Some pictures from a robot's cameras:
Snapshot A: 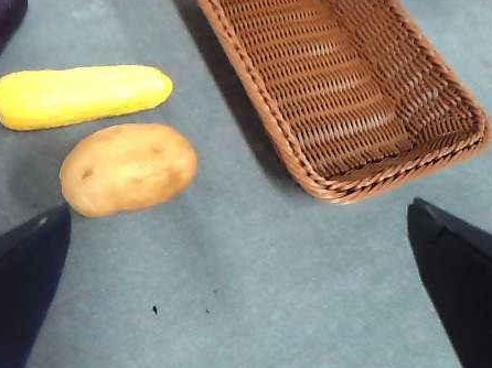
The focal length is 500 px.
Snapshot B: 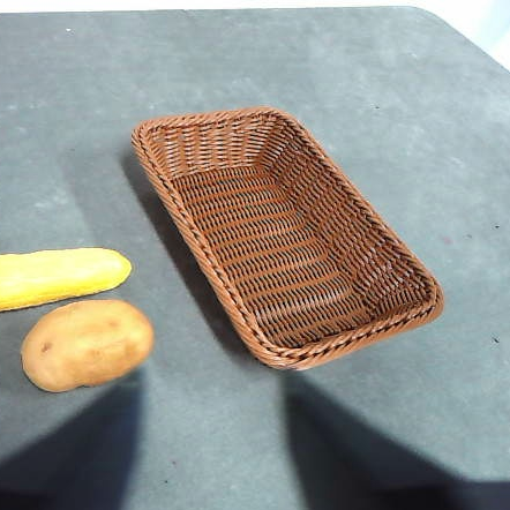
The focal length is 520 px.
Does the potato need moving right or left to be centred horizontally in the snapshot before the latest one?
right
